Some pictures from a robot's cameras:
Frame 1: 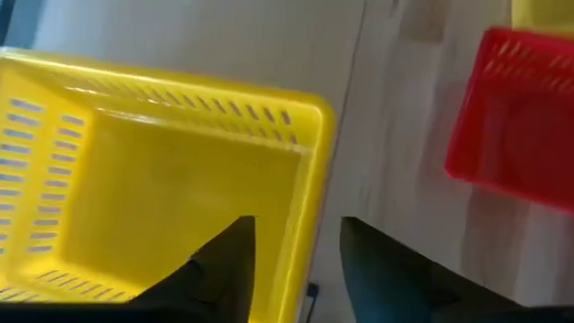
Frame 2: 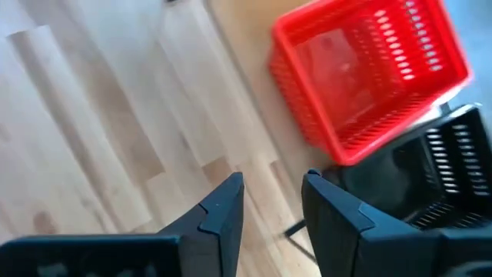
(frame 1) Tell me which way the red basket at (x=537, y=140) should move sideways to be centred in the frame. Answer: left
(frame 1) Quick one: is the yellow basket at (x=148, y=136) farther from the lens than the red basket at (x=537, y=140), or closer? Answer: closer
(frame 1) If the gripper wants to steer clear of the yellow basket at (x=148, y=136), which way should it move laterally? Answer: right
